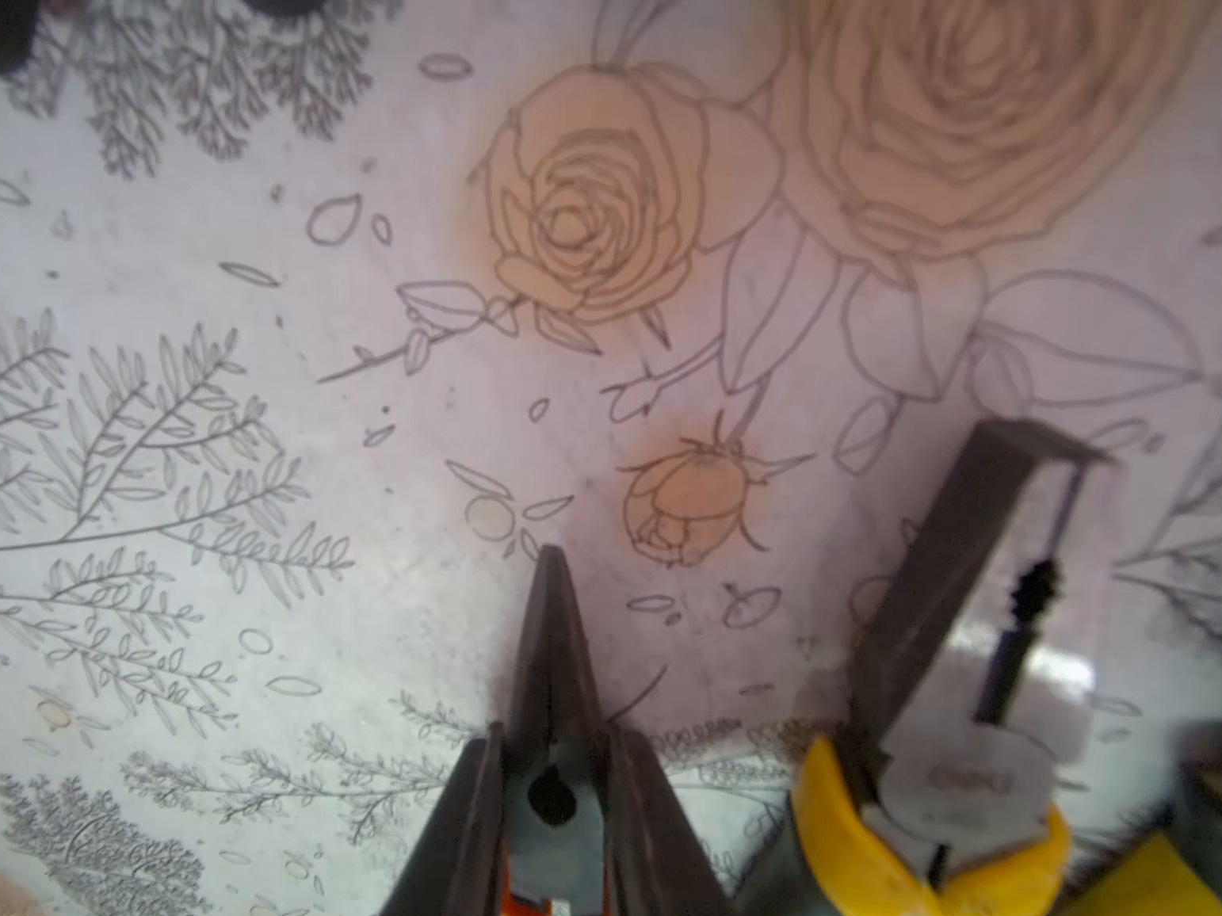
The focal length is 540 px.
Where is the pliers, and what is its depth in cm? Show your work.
Pixel: (558, 820)
Opposite edges: (556, 547), (556, 900)
Size in the image = 900 - 547 = 353 px
Real size: about 6.0 cm
Distance from the camera = focal length * real size / size in the image = 540 * 6.0 / 353 = 9.2 cm
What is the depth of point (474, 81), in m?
0.062
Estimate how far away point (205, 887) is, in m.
0.145
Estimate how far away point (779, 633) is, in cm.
9.0
